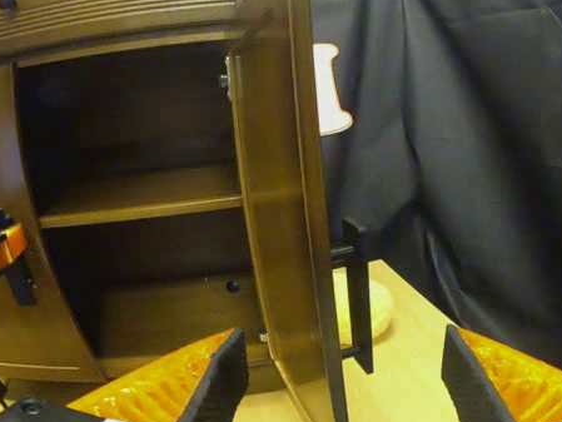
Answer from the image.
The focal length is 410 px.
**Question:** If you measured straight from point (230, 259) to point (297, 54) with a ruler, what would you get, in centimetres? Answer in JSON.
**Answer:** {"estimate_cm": 61.5}

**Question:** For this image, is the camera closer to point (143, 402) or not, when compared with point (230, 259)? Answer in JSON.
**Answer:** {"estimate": true}

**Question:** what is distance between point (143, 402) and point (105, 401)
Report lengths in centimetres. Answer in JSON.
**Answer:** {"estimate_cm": 1.2}

